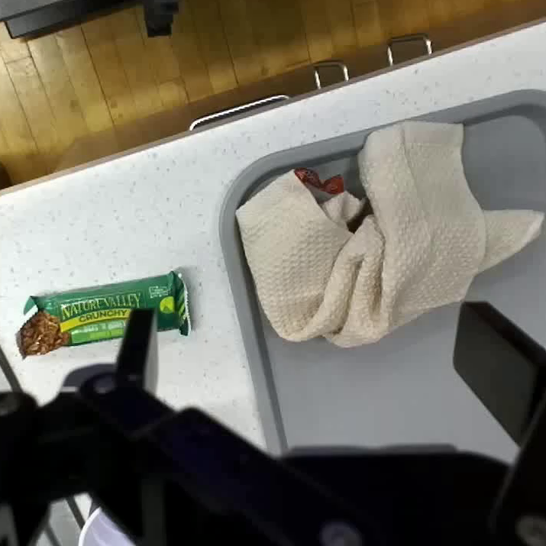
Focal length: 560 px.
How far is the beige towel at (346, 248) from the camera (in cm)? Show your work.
Actual size: about 18.1 cm
Edges: (257, 292), (469, 190)
Size in the image = sqrt((469 - 257)^2 + (292 - 190)^2) = 235 px
Distance = focal length * actual size / size in the image = 560 * 18.1 / 235 = 43.1 cm
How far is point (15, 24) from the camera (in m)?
1.106
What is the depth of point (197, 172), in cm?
42.7
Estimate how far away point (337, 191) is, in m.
0.381
